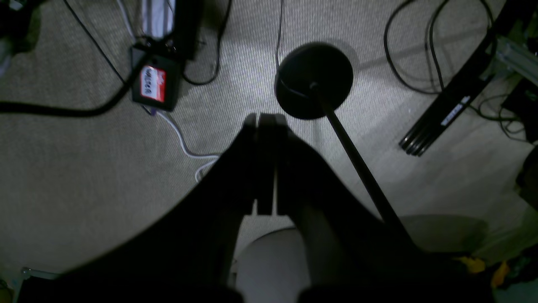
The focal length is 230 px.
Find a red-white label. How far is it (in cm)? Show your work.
Position in the image: (152, 75)
Opposite edges: (151, 98), (153, 67)
Size in pixels = sqrt((153 - 151)**2 + (98 - 67)**2) = 31 px
Actual size ~ 7.3 cm
Depth = focal length * actual size / size in pixels = 230 * 7.3 / 31 = 54.2 cm
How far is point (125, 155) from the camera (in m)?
0.768
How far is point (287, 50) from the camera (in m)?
0.598
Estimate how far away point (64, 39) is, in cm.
52.8
